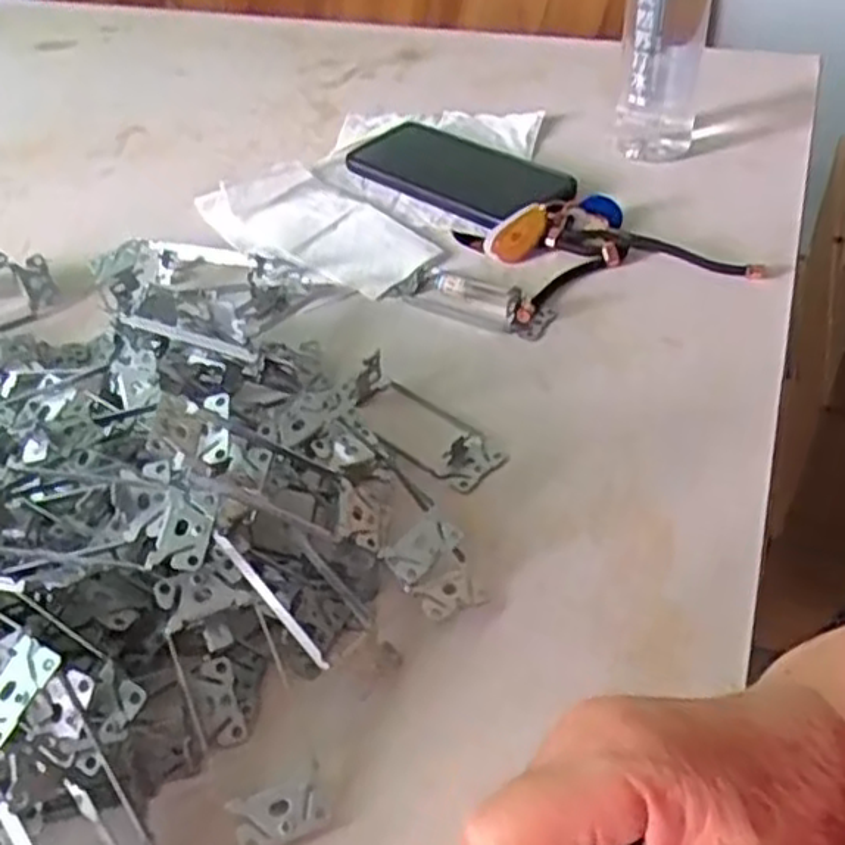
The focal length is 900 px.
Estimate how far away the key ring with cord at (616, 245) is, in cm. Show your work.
Endpoints: (515, 322), (769, 270)
Physical size: about 16.3 cm
Size in the image = sqrt((769 - 515)^2 + (322 - 270)^2) = 259 px
Depth = focal length * physical size / size in the image = 900 * 16.3 / 259 = 56.6 cm
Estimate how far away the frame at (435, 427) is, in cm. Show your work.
Endpoints: (355, 378), (484, 479)
Physical size: about 8.4 cm
Size in the image = sqrt((484 - 355)^2 + (479 - 378)^2) = 164 px
Depth = focal length * physical size / size in the image = 900 * 8.4 / 164 = 46.1 cm
